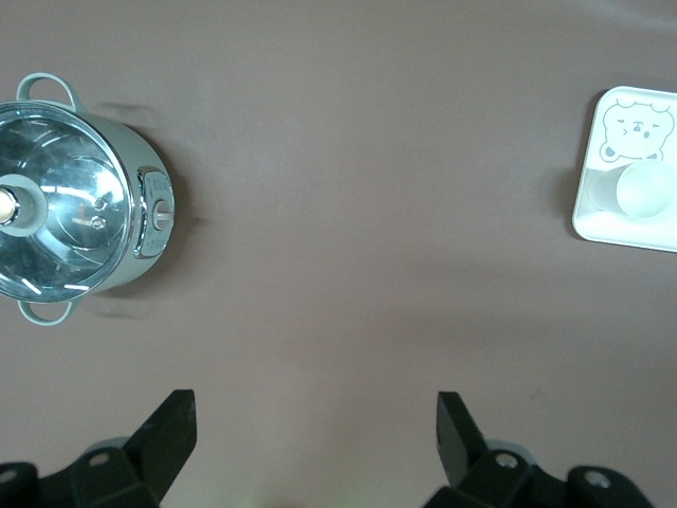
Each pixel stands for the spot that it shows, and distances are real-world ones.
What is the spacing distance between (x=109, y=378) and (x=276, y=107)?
506mm

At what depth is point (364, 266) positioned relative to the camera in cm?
62.8

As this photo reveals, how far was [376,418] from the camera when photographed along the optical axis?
26.06 inches

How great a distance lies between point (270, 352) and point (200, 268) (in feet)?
0.562

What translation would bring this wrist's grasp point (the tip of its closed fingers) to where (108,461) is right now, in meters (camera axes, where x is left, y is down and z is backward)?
(0.049, -0.011, 0.061)

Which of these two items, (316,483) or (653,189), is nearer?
(653,189)

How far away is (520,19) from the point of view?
575 millimetres

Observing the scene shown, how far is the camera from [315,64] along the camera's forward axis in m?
0.588

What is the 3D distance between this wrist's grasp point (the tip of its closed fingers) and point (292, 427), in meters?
0.550

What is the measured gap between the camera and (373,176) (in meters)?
0.608

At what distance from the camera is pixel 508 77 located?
1.922 ft

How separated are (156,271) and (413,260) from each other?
39.7 centimetres

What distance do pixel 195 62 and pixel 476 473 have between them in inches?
25.30

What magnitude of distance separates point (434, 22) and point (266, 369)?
0.576m

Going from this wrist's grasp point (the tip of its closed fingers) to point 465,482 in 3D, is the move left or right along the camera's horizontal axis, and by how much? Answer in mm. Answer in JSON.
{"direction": "right", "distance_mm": 39}

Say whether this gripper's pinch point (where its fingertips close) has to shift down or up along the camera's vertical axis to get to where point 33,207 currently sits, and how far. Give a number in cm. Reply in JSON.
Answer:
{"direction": "up", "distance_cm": 11.9}

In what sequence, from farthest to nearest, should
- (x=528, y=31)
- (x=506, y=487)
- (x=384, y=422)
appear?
(x=384, y=422), (x=528, y=31), (x=506, y=487)

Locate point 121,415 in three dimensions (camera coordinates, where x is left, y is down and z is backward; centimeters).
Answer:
(36.3, 25.8, -66.9)

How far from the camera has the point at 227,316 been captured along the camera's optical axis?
643 mm

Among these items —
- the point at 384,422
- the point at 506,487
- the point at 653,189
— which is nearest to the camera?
the point at 506,487

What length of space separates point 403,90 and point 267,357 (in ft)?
1.490

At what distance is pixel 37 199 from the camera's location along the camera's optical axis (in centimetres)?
46.1

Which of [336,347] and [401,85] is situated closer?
[401,85]

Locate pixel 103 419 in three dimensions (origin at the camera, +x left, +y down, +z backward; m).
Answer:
(0.394, 0.266, -0.670)

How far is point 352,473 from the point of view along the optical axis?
0.677m

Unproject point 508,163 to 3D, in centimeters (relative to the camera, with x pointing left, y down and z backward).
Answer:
(-24.6, -14.0, -60.3)

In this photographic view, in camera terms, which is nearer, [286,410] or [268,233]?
[268,233]
